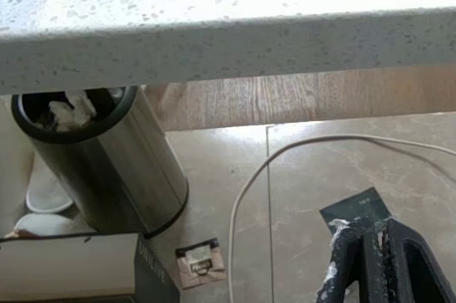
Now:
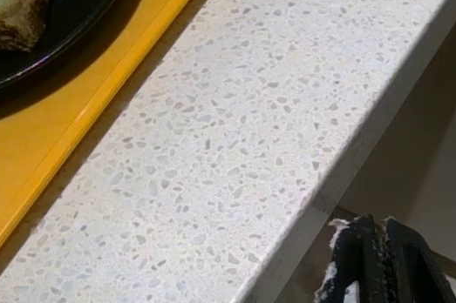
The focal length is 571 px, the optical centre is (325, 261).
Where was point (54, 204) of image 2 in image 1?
out of view
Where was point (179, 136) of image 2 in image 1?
out of view
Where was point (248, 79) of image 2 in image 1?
out of view
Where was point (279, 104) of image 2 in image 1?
out of view
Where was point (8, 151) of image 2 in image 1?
out of view
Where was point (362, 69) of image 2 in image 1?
out of view
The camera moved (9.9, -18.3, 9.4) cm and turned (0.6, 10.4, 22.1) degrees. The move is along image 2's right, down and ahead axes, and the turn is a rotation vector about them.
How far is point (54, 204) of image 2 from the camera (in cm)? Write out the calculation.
Match in image 1: out of view, so can't triangulate
Depth by eye: about 22.4 cm
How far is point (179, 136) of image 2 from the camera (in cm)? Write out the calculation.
Match in image 1: out of view, so can't triangulate
Depth by eye: about 23.7 cm
